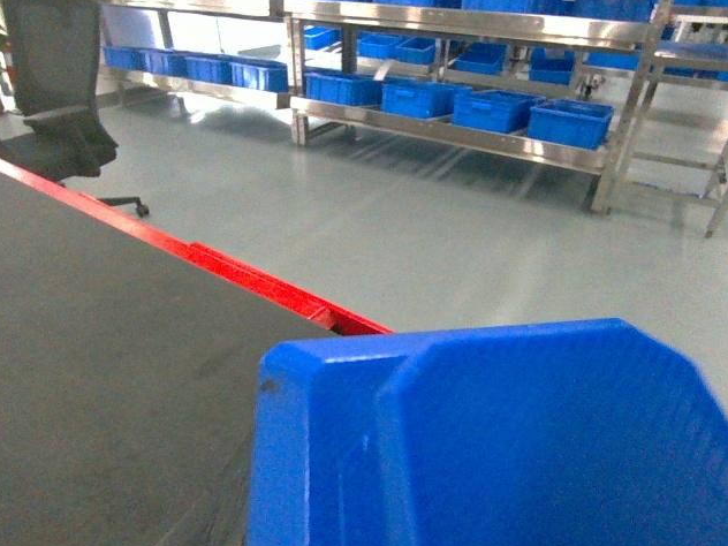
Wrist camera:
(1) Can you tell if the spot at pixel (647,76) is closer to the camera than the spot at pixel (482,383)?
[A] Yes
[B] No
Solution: [B] No
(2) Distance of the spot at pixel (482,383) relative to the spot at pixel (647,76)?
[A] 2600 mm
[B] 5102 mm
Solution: [A] 2600 mm
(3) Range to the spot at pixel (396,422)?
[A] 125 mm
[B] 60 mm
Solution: [B] 60 mm
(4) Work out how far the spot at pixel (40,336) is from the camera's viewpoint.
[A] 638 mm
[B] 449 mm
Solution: [B] 449 mm
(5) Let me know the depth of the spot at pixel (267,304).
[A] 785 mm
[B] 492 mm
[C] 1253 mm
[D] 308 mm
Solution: [B] 492 mm
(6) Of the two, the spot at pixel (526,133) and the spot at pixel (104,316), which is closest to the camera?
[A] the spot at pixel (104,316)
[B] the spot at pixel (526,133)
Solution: [A] the spot at pixel (104,316)
